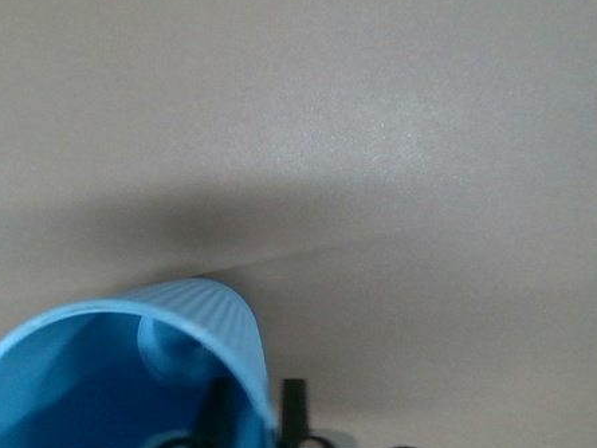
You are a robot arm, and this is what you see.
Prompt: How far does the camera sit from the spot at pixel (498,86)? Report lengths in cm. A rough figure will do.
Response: 22 cm

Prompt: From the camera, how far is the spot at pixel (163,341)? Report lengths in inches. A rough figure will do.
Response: 9 in

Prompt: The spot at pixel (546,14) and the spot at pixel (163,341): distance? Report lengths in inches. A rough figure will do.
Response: 9 in

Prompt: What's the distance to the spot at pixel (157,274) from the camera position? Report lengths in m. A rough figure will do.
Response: 0.23 m

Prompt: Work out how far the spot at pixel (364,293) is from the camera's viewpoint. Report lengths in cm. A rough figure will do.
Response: 23 cm

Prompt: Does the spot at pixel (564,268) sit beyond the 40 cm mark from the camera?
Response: No

